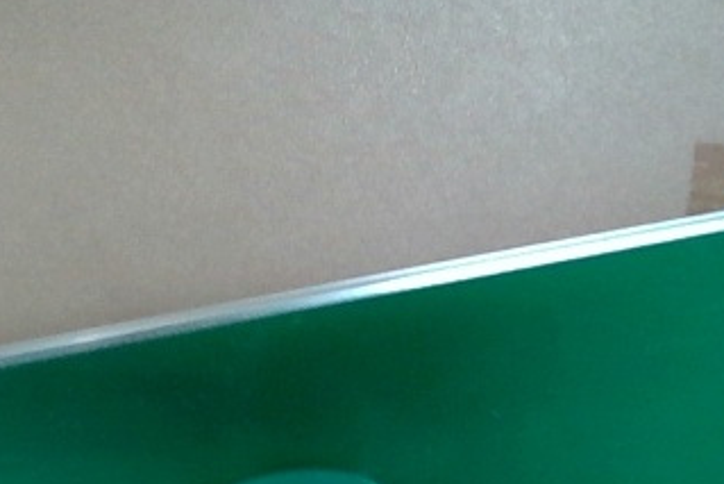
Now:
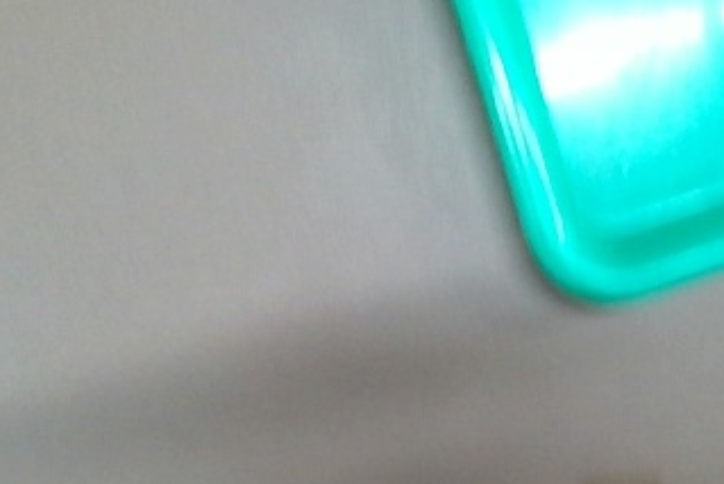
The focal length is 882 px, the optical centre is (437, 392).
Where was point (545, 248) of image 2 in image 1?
out of view
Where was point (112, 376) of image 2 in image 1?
out of view
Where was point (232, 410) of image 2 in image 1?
out of view
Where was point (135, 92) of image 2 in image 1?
out of view
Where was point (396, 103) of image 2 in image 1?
out of view
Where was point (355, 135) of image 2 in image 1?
out of view
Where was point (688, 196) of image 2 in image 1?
out of view
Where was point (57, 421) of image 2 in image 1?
out of view
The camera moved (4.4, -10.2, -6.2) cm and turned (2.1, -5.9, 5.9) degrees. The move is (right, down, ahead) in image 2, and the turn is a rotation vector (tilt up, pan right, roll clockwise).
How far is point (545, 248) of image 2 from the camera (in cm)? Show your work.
In image 1: out of view, so can't triangulate
Depth by eye: about 26.9 cm
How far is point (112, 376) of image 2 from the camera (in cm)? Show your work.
In image 1: out of view, so can't triangulate
Depth by eye: about 30.3 cm
